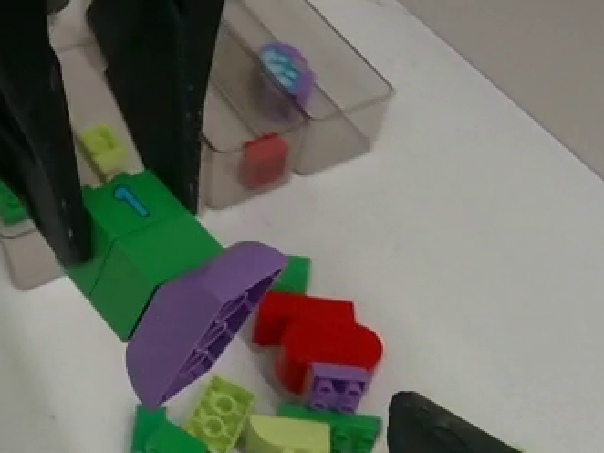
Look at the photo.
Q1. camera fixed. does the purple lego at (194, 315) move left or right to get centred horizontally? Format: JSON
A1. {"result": "right"}

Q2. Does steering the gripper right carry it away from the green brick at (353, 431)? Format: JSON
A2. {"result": false}

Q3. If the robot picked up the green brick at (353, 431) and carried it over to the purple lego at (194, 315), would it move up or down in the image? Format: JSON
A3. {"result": "up"}

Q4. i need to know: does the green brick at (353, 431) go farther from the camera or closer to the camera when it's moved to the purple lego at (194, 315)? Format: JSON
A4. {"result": "closer"}

